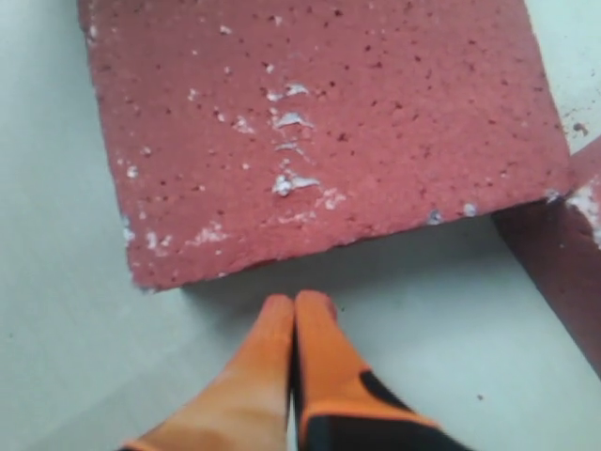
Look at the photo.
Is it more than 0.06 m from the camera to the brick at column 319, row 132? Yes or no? Yes
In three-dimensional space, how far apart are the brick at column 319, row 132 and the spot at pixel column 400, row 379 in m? About 0.094 m
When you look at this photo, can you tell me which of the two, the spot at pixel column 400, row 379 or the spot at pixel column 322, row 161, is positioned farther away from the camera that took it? The spot at pixel column 400, row 379
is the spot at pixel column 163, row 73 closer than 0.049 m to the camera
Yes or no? No
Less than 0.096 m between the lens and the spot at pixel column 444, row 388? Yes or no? No
